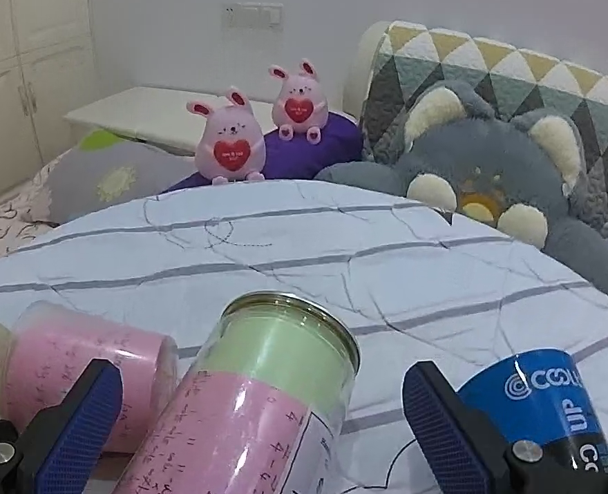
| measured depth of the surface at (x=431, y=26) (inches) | 37.2 |
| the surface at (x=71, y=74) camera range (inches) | 63.5 |
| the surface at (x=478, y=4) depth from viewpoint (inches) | 33.5 |
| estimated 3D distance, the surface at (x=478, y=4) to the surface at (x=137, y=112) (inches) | 44.1 |
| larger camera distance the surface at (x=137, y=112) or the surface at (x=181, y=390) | surface at (x=137, y=112) |
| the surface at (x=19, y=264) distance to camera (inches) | 10.9 |
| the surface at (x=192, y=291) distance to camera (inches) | 10.4 |
